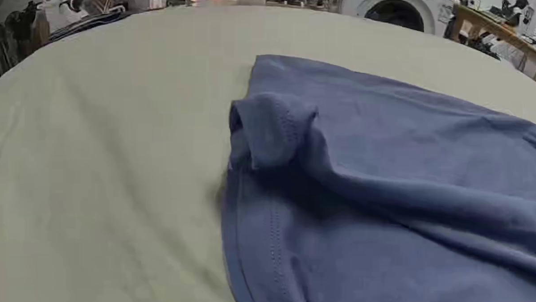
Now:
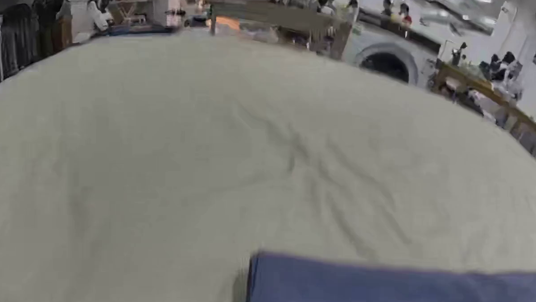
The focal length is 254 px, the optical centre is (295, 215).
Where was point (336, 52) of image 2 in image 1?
[335, 6]
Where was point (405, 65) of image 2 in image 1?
[418, 12]
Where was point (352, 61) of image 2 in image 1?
[355, 13]
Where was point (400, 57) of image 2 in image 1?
[411, 3]
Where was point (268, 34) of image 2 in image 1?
out of view
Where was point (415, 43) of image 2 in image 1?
out of view
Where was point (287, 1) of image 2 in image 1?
out of view
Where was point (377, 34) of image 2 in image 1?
out of view
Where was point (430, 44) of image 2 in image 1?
out of view
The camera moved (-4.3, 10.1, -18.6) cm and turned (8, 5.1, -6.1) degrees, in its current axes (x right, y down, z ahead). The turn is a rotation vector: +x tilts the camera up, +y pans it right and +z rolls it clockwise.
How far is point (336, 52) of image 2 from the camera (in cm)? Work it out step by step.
Match in image 1: (335, 6)
Lens distortion: too large to triangulate
Depth ≈ 140.6 cm
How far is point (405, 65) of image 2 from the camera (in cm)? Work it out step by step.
Match in image 1: (418, 12)
Lens distortion: too large to triangulate
Depth ≈ 133.3 cm
